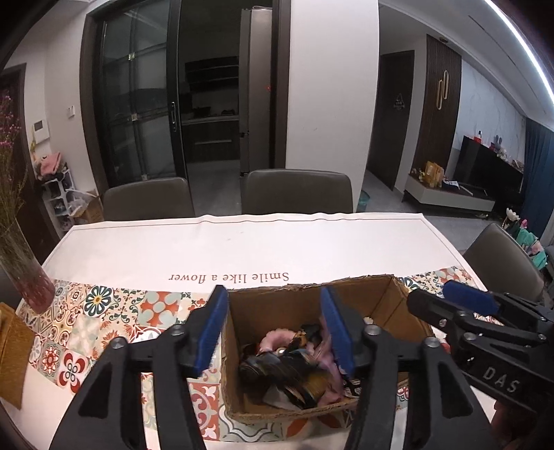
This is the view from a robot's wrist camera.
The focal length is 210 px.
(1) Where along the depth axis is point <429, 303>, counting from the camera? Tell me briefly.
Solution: Maybe 107 millimetres.
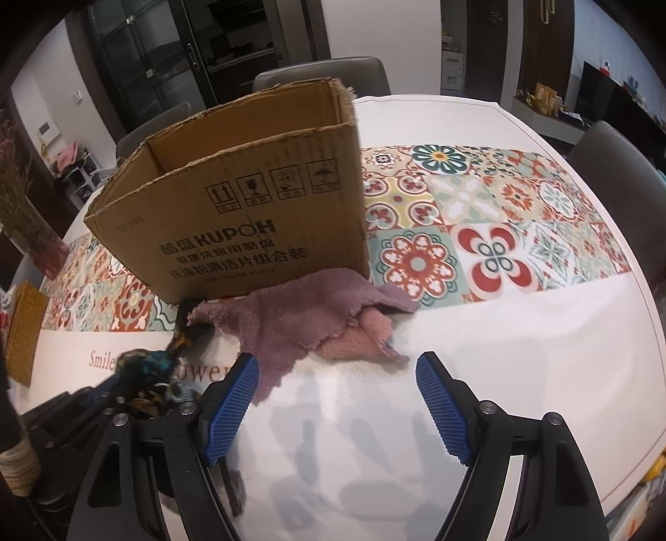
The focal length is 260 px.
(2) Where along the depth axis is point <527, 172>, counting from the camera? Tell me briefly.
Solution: Maybe 314 millimetres.
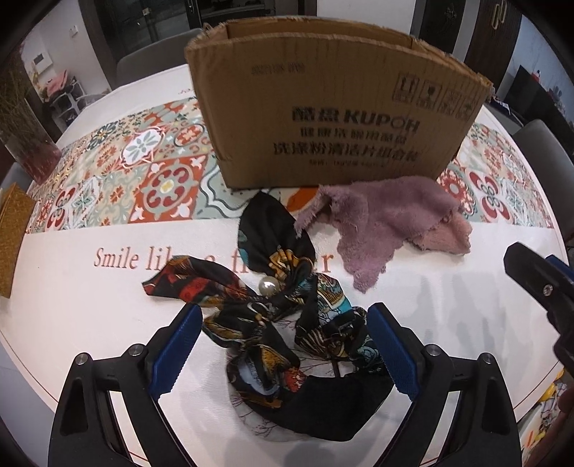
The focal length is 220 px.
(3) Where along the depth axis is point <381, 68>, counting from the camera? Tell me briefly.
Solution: Maybe 98 millimetres.
